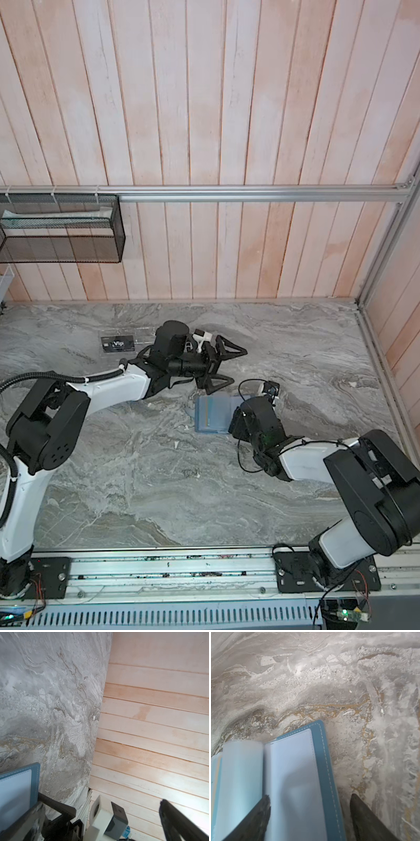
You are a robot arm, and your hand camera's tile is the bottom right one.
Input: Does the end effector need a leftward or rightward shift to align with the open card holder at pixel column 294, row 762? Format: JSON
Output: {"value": "left"}
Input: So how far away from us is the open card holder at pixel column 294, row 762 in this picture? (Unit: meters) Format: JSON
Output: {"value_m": 0.107}
